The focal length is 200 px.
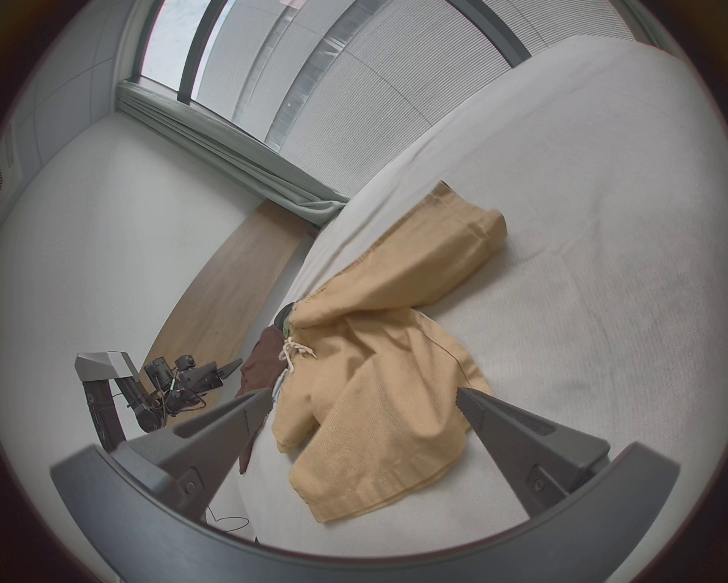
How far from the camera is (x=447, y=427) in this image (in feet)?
0.367

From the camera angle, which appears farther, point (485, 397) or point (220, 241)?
point (220, 241)

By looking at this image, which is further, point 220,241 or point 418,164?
point 220,241

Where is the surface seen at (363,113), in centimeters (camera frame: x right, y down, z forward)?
(0.7, -93.0, 80.6)

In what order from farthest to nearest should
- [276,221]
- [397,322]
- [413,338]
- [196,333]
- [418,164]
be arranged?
1. [276,221]
2. [196,333]
3. [418,164]
4. [397,322]
5. [413,338]

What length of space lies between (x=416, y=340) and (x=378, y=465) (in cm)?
11.2

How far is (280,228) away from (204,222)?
1.607ft

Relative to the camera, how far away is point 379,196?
0.644 metres

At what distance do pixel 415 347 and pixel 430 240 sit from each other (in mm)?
150

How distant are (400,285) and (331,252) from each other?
56.6 cm

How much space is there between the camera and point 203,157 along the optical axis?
941 mm

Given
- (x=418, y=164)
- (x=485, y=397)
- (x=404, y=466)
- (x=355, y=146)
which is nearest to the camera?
(x=485, y=397)

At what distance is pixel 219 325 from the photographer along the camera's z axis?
841mm

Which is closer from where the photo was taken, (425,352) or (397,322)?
(425,352)

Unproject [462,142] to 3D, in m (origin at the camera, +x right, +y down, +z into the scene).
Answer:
(0.229, -0.345, 0.355)

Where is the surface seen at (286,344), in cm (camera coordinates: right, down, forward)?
(-16.6, 11.2, 40.4)

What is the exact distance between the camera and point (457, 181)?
288mm

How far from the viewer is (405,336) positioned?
0.650 feet

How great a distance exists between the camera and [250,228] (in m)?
1.111

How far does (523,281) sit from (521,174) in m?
0.158

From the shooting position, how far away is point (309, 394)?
21.9 centimetres

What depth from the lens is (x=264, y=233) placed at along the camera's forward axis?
3.795 ft

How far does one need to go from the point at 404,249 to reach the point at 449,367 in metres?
0.198
